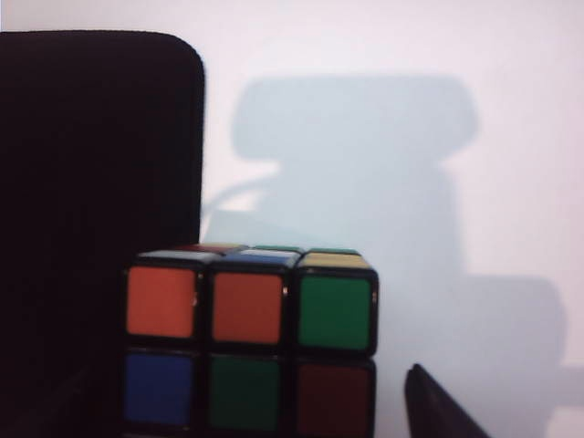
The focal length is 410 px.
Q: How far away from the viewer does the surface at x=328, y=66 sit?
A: About 14.5 cm.
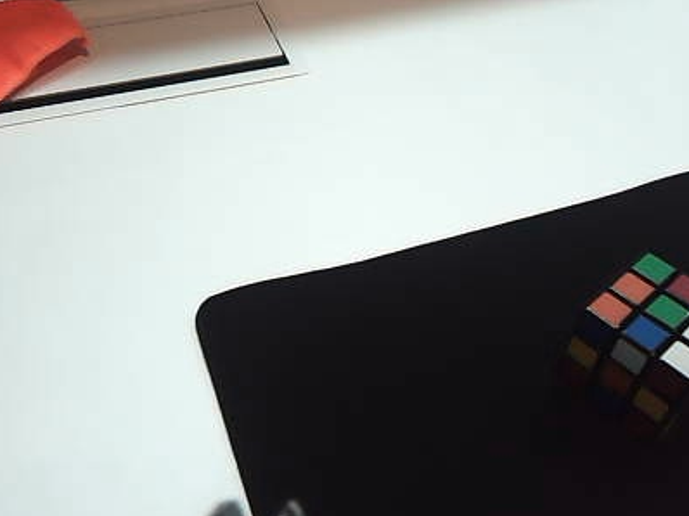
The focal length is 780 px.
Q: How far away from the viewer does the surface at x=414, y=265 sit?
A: About 46.6 cm.
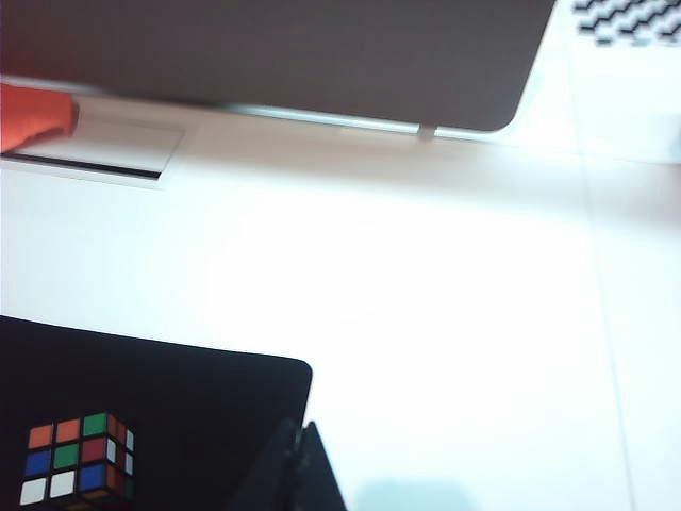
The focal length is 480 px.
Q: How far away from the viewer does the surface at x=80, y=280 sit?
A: About 50.9 cm.
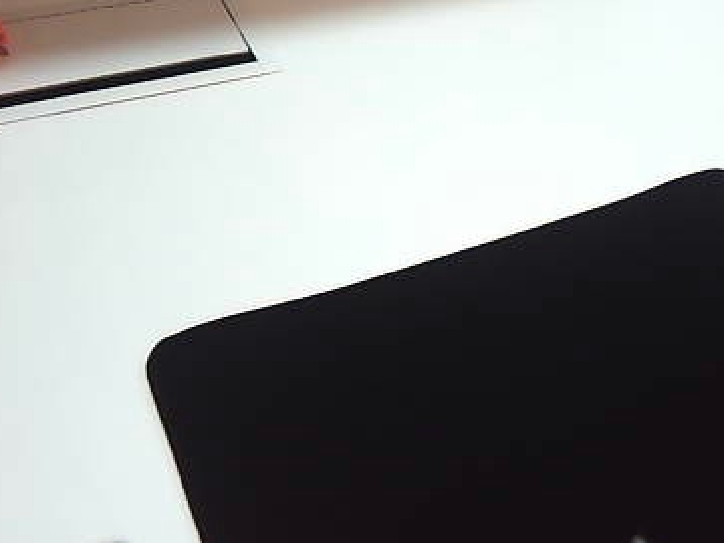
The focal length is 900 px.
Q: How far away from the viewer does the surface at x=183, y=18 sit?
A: About 63.4 cm.
